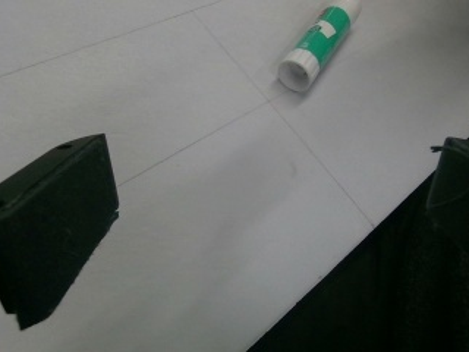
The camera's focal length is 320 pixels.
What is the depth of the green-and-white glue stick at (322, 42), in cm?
22.0
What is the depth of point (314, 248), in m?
0.18
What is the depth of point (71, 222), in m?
0.07
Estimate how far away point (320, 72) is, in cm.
23.9
